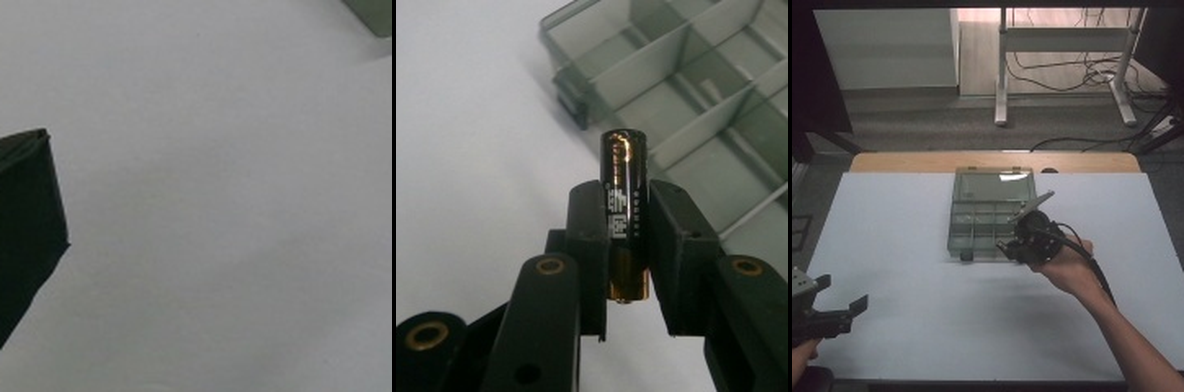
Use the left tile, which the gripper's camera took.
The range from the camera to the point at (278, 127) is 237 mm.
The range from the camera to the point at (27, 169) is 84 mm.
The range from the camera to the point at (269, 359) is 174 mm.
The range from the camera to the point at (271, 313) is 184 mm.
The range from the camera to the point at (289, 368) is 172 mm.
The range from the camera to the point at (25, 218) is 83 mm.
